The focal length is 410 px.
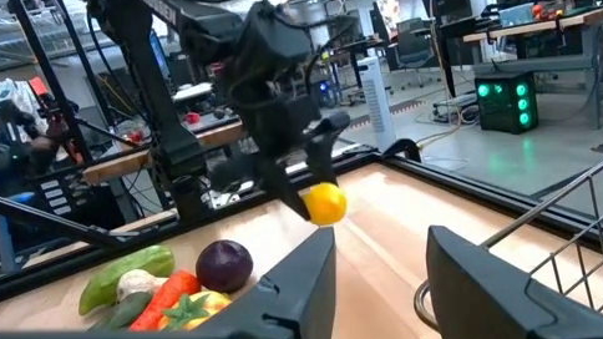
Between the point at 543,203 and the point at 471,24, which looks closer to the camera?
the point at 543,203

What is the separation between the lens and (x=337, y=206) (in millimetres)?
461

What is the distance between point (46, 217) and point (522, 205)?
0.71 meters

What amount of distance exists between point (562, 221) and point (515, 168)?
2.90 metres

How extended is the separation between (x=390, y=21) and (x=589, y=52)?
2.57 meters

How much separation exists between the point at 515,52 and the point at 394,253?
4230mm

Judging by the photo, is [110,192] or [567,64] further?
[567,64]

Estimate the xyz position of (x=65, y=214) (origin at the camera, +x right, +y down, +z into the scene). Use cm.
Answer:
(-115.7, 22.7, 208.7)

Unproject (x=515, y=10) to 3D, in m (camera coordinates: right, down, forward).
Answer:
(1.886, -1.402, 3.428)

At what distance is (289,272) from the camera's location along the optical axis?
78 millimetres

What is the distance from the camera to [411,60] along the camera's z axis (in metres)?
4.94

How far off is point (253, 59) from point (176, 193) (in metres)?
0.38

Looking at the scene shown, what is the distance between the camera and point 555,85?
3994 mm

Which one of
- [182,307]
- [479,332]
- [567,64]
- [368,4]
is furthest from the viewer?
[368,4]

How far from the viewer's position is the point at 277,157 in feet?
1.54

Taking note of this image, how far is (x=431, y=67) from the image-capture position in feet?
16.78

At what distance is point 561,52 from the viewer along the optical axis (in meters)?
3.59

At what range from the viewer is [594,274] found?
32.3 centimetres

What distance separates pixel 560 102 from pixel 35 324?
193.85 inches

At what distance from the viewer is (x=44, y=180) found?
198.0cm

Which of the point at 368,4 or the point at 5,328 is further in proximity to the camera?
the point at 368,4

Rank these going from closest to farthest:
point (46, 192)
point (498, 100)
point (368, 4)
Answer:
1. point (46, 192)
2. point (498, 100)
3. point (368, 4)

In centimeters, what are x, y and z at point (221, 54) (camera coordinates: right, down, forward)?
(-9.3, -13.5, 48.7)
